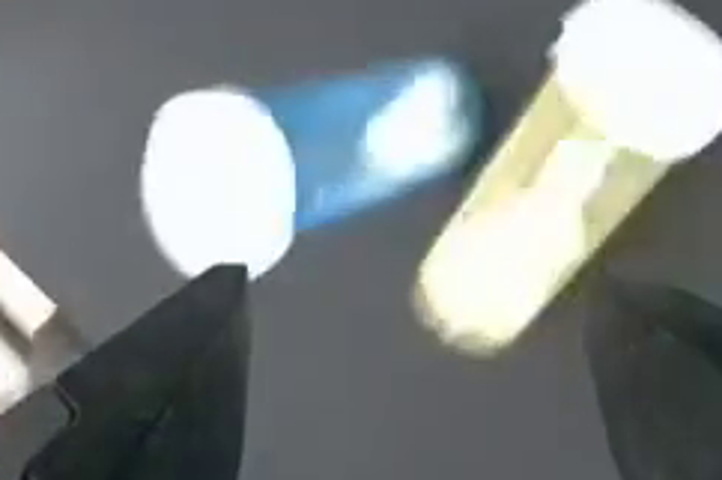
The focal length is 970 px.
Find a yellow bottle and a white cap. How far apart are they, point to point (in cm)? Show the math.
Yellow bottle: pixel (639, 93), depth ≈ 14.5 cm
White cap: pixel (216, 162), depth ≈ 15.0 cm
Offset in the image plane ≈ 6.5 cm
Depth offset = 15.0 − 14.5 = 0.5 cm
Distance = √(offset in the image plane² + depth offset²) = √(6.5² + 0.5²) = 6.5 cm
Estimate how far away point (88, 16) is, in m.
0.27
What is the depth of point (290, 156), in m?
0.15
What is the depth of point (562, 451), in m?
0.19
